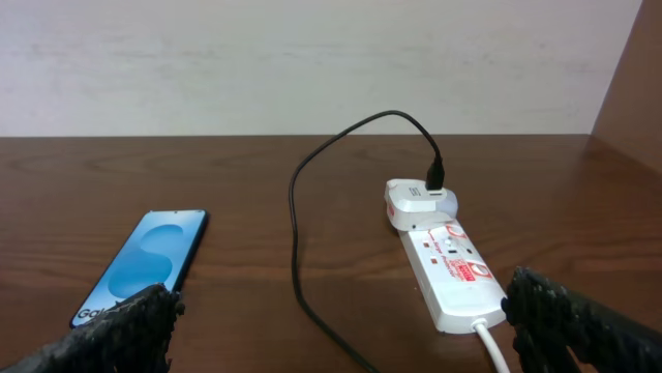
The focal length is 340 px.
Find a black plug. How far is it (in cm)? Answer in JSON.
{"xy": [435, 172], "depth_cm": 34.6}
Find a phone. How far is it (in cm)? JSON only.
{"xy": [152, 259], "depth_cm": 33.1}
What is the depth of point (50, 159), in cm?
51.8
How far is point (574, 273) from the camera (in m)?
0.33
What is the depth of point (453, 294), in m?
0.27
